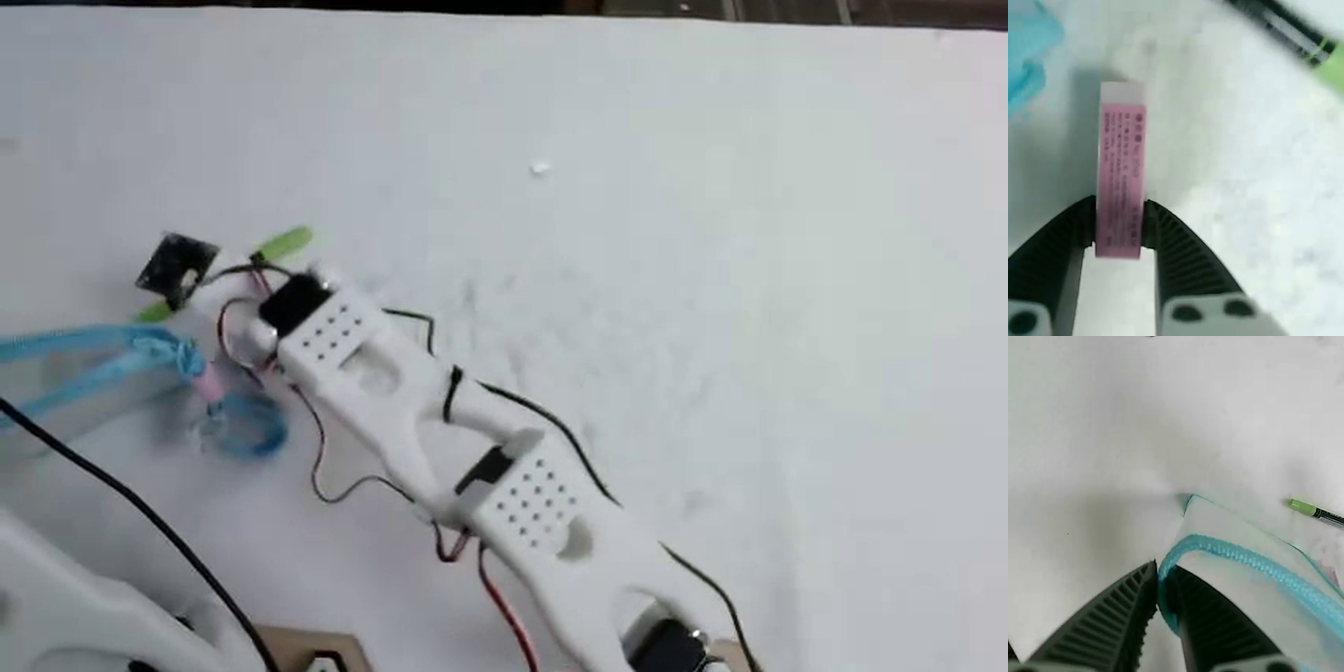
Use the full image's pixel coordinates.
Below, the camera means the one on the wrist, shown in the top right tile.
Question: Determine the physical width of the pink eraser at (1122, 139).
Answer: Approximately 1.7 cm.

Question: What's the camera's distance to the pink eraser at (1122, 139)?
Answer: The depth is 11.4 cm.

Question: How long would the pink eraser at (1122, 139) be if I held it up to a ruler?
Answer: Approximately 6.5 cm.

